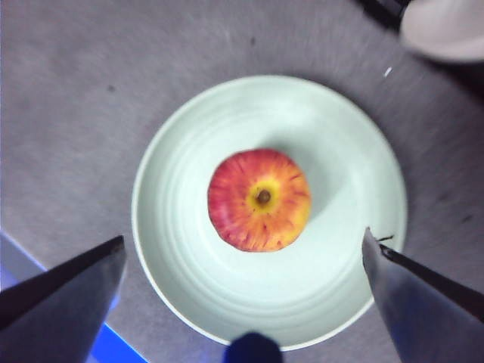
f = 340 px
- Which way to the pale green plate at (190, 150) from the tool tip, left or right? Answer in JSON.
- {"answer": "left"}
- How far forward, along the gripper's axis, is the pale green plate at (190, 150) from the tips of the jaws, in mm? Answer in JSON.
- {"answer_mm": 145}
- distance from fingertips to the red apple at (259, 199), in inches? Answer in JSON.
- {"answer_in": 3.0}
